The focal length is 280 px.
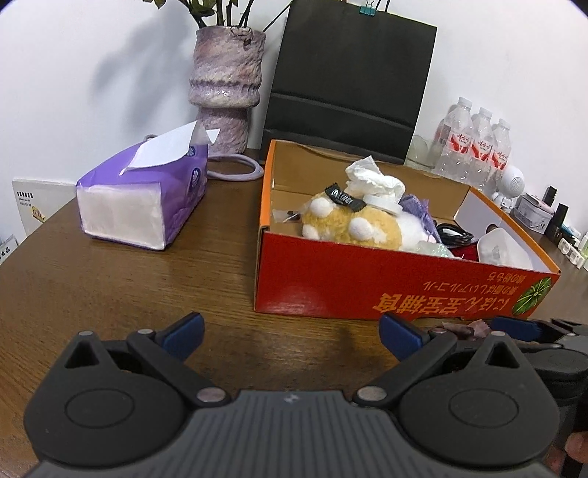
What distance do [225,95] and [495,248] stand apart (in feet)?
1.423

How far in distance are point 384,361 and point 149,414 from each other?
165 mm

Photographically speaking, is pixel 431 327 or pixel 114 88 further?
pixel 114 88

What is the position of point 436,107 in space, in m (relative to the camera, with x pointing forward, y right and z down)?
(0.477, 0.313, -0.303)

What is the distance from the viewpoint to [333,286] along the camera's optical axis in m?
0.174

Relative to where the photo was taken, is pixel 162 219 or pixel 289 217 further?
pixel 289 217

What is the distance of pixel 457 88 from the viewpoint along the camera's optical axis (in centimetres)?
44.3

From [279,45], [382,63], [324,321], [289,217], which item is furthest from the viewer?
[279,45]

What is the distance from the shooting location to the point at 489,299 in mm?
196

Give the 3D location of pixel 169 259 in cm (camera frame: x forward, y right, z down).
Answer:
(22.3, -10.7, 1.1)

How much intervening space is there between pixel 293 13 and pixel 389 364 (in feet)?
1.578

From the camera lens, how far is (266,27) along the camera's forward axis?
37.2cm

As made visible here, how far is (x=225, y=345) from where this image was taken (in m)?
0.167

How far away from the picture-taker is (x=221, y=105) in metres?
0.398

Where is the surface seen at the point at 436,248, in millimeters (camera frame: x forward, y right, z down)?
(219, 127, 1)

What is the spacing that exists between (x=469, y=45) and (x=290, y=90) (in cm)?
43.2

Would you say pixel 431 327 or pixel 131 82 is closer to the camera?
pixel 431 327

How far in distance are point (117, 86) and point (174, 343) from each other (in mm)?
670

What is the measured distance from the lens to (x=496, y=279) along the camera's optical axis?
7.08 inches

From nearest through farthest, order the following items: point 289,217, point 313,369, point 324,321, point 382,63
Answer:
point 313,369
point 324,321
point 289,217
point 382,63

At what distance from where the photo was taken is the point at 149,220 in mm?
209

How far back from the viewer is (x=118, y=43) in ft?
1.346

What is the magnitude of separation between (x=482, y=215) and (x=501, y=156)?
275 mm
